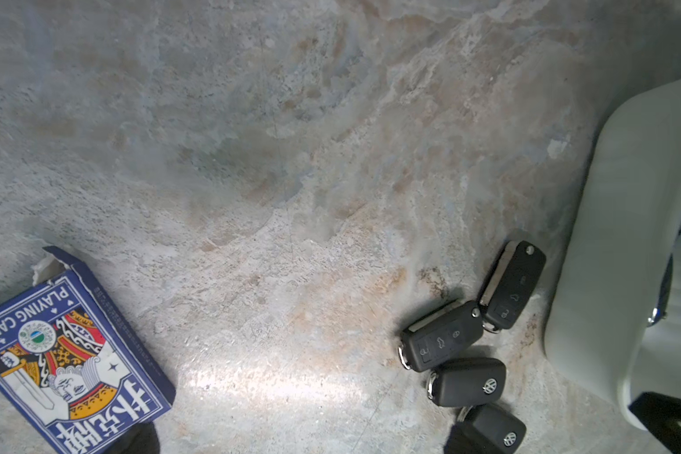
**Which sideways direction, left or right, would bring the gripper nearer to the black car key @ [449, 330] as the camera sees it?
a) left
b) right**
b

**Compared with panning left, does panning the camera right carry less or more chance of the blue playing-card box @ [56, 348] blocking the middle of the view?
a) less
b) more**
a

